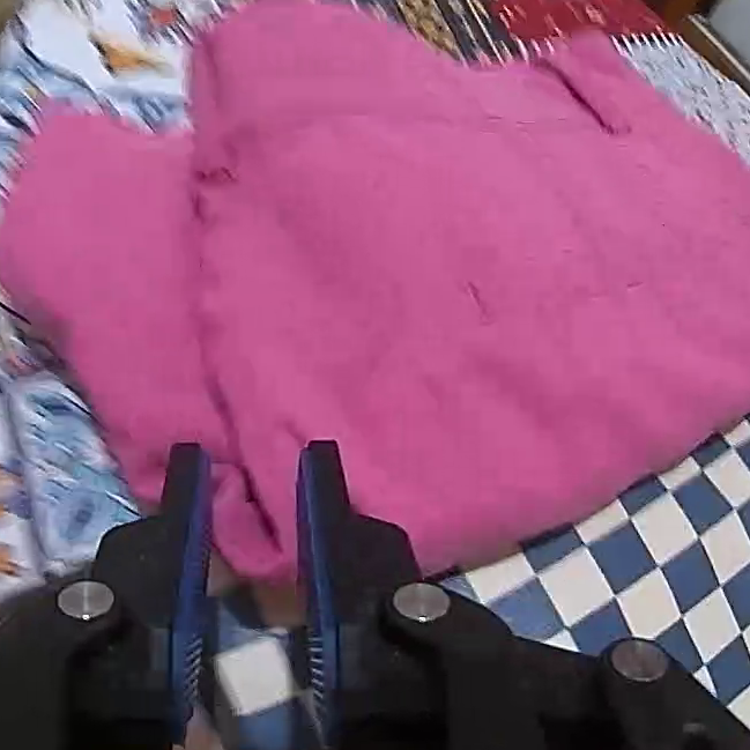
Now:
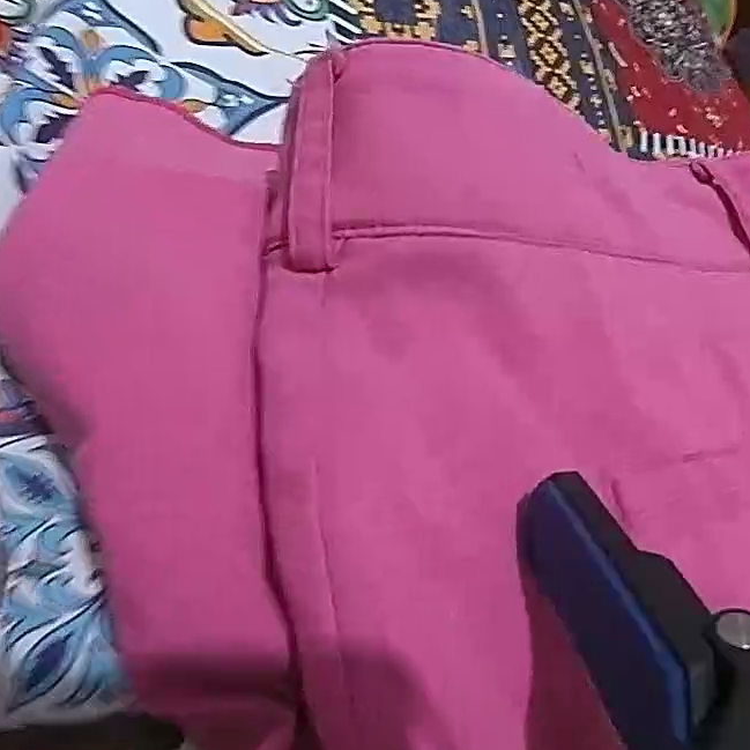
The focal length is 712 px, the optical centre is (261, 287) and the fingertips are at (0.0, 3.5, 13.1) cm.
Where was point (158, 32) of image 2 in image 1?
[85, 72]
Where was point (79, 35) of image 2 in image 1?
[25, 92]
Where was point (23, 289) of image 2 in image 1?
[14, 264]
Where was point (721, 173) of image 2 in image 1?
[560, 56]
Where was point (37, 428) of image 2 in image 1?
[48, 367]
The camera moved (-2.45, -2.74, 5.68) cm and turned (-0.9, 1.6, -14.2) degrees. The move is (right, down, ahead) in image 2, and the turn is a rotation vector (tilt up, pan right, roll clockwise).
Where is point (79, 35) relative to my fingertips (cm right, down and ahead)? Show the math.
Same point in image 1: (25, 92)
Lens distortion: too large to triangulate
Depth by eye ~ 22.6 cm
Right of the camera ~ -6.2 cm
Down from the camera ~ -8.6 cm
From the fingertips = (right, down, depth) - fingertips = (-6.2, -8.6, 22.6) - (0.0, 3.5, 13.1) = (-6.2, -12.1, 9.5) cm
Between the fingers? no
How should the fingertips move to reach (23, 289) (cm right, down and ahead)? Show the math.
Same point in image 1: (14, 264)
Lens distortion: small
With the camera's turn undone = (14, 264) rotated by (0.9, -1.6, 14.2) degrees = (6, 190)
Parallax in y = 190 - 289 = -99 px
Pixels from centre = 190 - 287 = -97 px
Depth = (focal length * move down - pixels from centre * move ahead) / parallax = (712 * (-2.74) - (-97) * 5.68) / (-99) = (-1950.88 - (-550.96)) / (-99) = -1399.92 / (-99) = 14.1 cm
Right of the camera ~ -4.9 cm
Down from the camera ~ 0.0 cm
From the fingertips = (right, down, depth) - fingertips = (-4.9, 0.0, 14.1) - (0.0, 3.5, 13.1) = (-4.9, -3.5, 1.0) cm
Between the fingers? no
